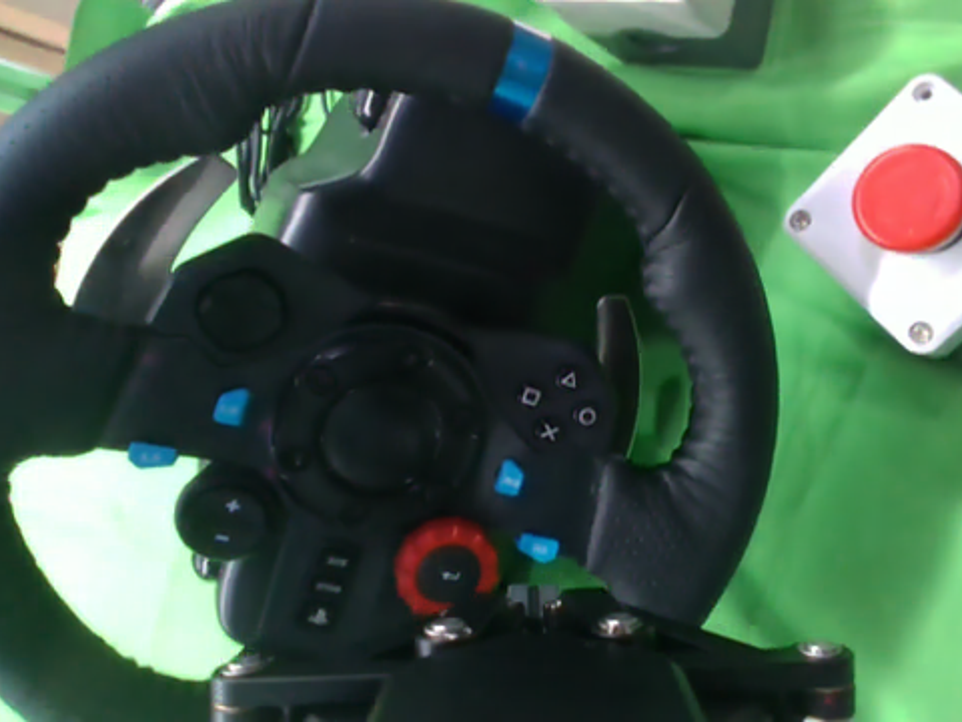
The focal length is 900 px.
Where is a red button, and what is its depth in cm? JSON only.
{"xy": [934, 215], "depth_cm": 28.0}
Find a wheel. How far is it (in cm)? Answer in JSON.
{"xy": [686, 281], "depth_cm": 29.9}
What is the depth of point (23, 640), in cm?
27.5
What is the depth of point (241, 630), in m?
0.315
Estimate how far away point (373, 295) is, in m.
0.300
